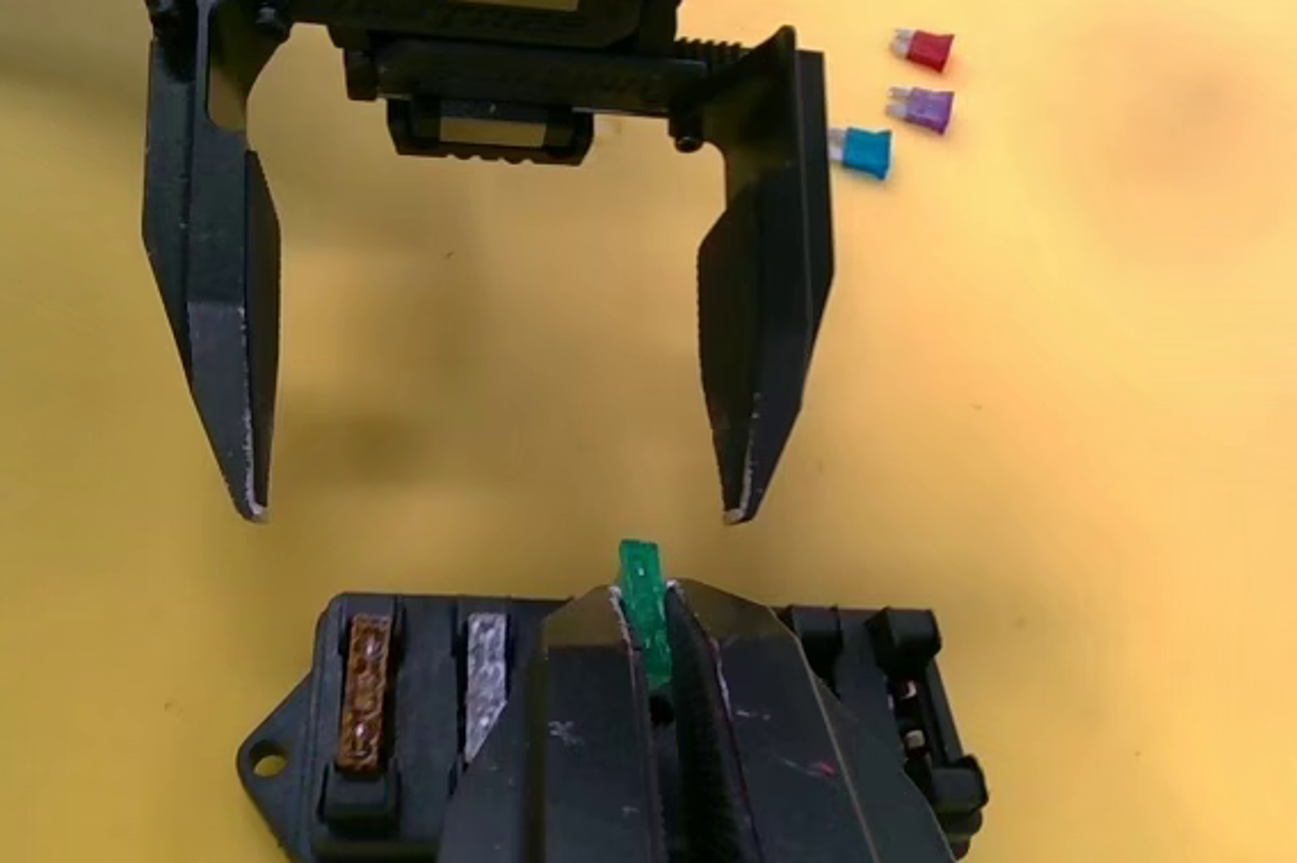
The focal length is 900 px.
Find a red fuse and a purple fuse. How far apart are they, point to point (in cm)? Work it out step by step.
Red fuse: at (919, 46), depth ≈ 29.5 cm
Purple fuse: at (919, 106), depth ≈ 27.6 cm
Difference in the image plane ≈ 3.1 cm
Depth difference = 29.5 - 27.6 = 1.9 cm
Total distance = √(difference in the image plane² + depth difference²) = √(3.1² + 1.9²) = 3.6 cm
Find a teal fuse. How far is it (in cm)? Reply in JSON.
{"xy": [857, 149], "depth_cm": 25.6}
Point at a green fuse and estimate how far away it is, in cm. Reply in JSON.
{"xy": [640, 571], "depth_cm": 11.3}
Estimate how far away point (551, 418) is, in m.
0.18
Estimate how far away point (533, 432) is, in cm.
17.8
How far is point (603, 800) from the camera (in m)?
0.06
